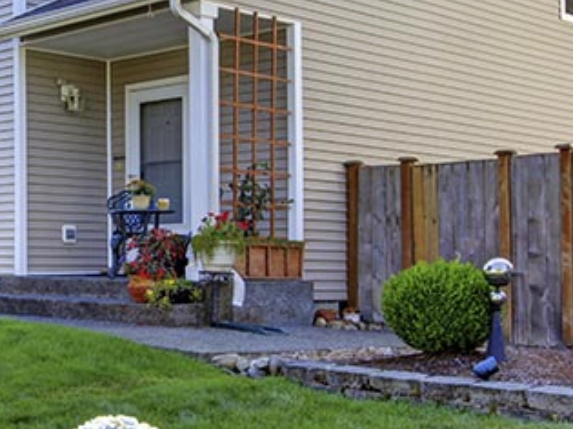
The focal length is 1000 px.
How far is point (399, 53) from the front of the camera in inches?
456

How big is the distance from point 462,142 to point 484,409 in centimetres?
650

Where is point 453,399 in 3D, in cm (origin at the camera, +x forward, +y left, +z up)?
(641, -94, -109)

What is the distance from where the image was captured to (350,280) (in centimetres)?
1056

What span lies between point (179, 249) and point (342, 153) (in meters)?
2.14

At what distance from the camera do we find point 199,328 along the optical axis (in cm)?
893

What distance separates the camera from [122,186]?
1148cm

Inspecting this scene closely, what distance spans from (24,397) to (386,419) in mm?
1888

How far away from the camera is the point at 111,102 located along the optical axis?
1147cm

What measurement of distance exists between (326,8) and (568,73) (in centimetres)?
447

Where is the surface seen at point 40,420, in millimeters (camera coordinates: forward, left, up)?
(4836, 1200, -1023)

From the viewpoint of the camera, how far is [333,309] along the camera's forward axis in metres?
10.4

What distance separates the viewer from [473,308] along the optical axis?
24.4 feet

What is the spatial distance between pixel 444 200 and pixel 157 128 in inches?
128

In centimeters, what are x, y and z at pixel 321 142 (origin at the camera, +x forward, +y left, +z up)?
(1049, -31, 73)

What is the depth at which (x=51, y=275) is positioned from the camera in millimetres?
10559

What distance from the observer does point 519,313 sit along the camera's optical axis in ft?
31.0

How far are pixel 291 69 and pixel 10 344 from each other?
15.3 ft
